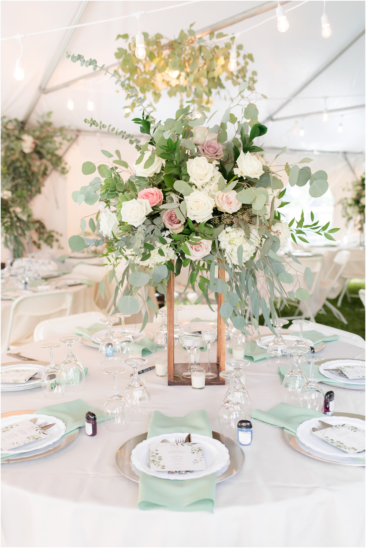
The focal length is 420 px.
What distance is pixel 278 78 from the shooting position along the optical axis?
625 centimetres

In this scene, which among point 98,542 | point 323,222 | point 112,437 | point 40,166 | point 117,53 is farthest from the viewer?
point 323,222

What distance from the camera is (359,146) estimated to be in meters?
10.4

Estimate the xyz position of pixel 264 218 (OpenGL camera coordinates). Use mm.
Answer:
(261, 177, -1333)

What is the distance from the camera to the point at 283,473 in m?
1.04

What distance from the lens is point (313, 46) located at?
5.49 meters

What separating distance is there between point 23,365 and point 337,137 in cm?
947

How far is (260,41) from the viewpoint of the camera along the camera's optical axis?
5.21m

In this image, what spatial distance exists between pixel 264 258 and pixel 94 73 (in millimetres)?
5176

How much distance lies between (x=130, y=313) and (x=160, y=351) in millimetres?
764

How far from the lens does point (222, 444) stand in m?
1.12

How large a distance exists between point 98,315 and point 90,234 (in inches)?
200

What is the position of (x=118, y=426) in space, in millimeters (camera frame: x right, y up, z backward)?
(-198, -469, -1285)

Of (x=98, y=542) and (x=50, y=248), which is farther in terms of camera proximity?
(x=50, y=248)

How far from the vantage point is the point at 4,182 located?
21.7ft

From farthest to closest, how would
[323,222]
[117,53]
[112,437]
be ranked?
1. [323,222]
2. [117,53]
3. [112,437]

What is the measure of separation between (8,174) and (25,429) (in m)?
6.23

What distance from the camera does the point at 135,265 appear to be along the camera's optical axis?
1417 mm

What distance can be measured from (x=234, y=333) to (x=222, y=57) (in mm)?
3112

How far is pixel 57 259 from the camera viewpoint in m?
6.95

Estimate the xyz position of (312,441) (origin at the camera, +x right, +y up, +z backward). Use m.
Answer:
(0.36, -0.47, -1.16)

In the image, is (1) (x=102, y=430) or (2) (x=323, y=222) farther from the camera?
(2) (x=323, y=222)

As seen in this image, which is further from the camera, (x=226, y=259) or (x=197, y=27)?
(x=197, y=27)
